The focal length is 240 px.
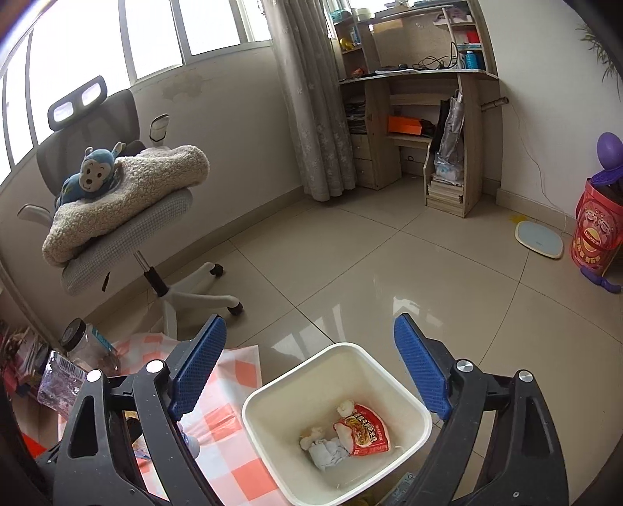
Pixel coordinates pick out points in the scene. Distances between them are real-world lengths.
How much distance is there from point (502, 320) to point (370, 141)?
1.17 m

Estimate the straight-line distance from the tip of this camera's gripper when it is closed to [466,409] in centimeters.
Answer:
9.2

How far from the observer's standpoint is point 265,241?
49.91 inches

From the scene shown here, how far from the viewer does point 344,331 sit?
28.23 inches

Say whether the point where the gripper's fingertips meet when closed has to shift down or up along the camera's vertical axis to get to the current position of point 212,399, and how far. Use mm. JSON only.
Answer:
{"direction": "down", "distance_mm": 217}

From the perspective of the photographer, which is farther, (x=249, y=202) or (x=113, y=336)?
(x=249, y=202)

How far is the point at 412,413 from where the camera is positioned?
10.89 inches

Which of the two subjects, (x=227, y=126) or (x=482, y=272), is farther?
(x=227, y=126)

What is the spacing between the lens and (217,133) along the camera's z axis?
114.0 centimetres

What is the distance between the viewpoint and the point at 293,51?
88.3cm

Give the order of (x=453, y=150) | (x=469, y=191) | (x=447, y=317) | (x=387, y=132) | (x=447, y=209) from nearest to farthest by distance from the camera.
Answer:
(x=447, y=317) → (x=453, y=150) → (x=469, y=191) → (x=447, y=209) → (x=387, y=132)

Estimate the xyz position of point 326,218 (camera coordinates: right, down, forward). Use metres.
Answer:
(0.084, -0.198, 1.311)

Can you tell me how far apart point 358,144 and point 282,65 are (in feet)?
2.15

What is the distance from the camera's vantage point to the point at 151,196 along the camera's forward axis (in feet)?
1.62

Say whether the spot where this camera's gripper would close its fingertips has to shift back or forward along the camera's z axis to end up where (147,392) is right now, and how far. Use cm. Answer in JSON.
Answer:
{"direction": "back", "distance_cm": 7.5}

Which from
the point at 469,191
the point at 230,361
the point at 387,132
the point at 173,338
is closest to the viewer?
the point at 230,361

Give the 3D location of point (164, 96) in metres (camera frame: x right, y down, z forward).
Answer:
(-0.768, -0.827, 0.876)

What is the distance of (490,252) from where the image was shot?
0.80 m

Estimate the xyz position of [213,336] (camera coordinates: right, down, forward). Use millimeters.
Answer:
(-45, 38, 101)

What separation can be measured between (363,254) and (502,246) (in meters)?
0.64

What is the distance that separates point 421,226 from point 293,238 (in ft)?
2.09

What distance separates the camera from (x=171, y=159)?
0.52 metres

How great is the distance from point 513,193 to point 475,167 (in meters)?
0.28

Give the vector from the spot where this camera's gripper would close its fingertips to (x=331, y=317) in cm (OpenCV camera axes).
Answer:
(6.5, 17.0, 64.7)

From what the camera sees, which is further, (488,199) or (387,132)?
(387,132)

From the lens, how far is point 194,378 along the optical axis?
0.08m

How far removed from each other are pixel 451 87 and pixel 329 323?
1.34m
